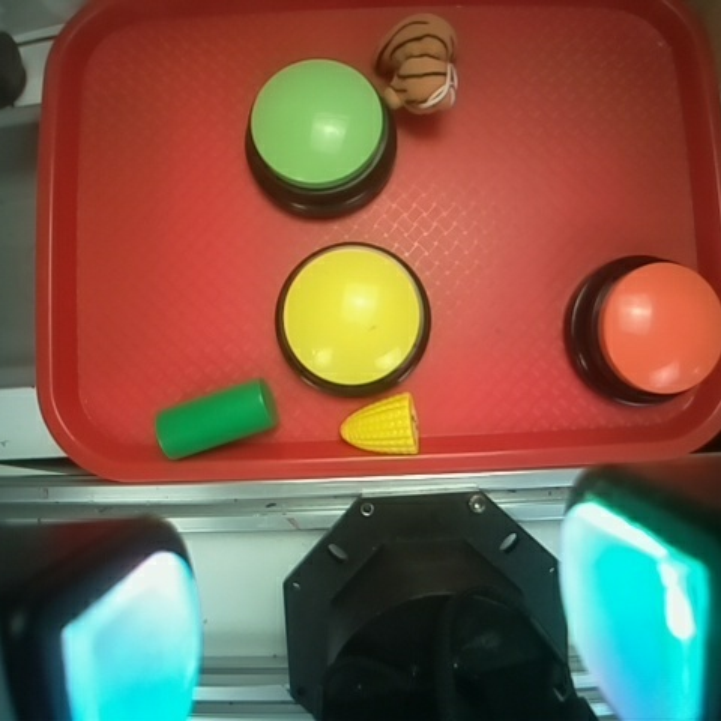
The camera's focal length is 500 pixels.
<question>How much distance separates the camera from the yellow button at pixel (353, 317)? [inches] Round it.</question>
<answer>10 inches.</answer>
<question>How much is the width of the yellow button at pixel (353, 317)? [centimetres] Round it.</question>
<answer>8 centimetres.</answer>
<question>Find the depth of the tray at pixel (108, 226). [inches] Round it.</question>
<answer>12 inches.</answer>
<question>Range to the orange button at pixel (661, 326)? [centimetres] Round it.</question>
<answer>27 centimetres.</answer>
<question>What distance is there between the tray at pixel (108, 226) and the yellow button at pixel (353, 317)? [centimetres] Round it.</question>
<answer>17 centimetres.</answer>
